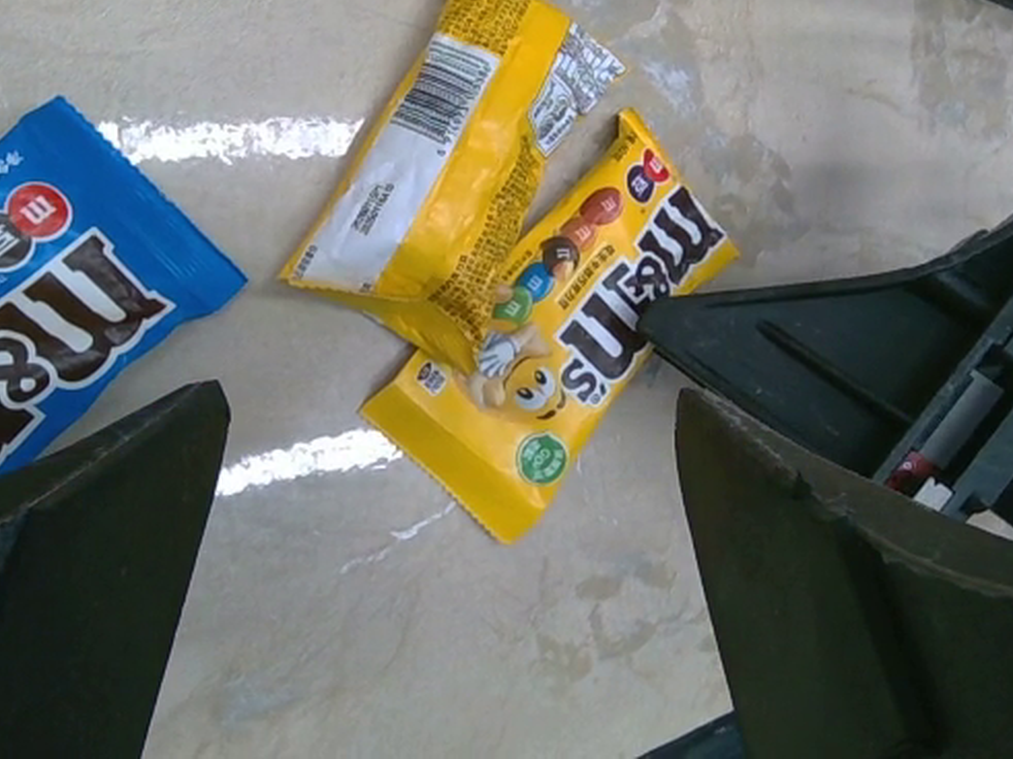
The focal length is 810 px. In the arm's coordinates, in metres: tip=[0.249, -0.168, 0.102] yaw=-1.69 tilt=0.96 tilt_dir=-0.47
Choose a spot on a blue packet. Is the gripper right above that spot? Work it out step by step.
Blue packet: at (50, 269)
Spot straight below the gripper: (316, 365)
Error right in the picture ≈ -0.067 m
Error up in the picture ≈ 0.025 m
Picture right, in the arm's axes = (cos(yaw), sin(yaw)) = (cos(-1.69), sin(-1.69)) = (-0.119, -0.993)
Picture up, in the arm's axes = (-sin(yaw), cos(yaw)) = (0.993, -0.119)
Move = error right × picture right + error up × picture up = -0.067 × (-0.119, -0.993) + 0.025 × (0.993, -0.119) = (0.033, 0.064) m
Target = tip + move = (0.249, -0.168) + (0.033, 0.064) = (0.282, -0.104) m
Length of the move = √(0.033² + 0.064²) = 0.072 m
Lined up (within 0.02 m)? 0.072 ≥ 0.02, so no
